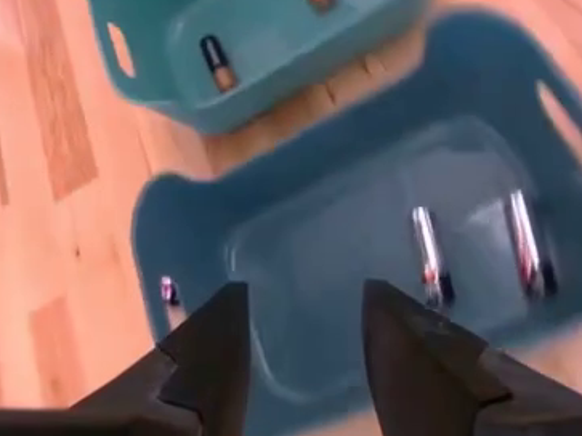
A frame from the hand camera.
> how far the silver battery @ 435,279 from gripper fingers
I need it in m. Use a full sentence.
The Euclidean distance from the gripper fingertips to the silver battery @ 435,279 is 0.175 meters.
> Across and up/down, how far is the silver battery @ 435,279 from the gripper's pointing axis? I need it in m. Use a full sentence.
In the gripper's own frame, pointing the fingers straight at the silver battery @ 435,279 calls for a shift of 0.083 meters right and 0.066 meters down.
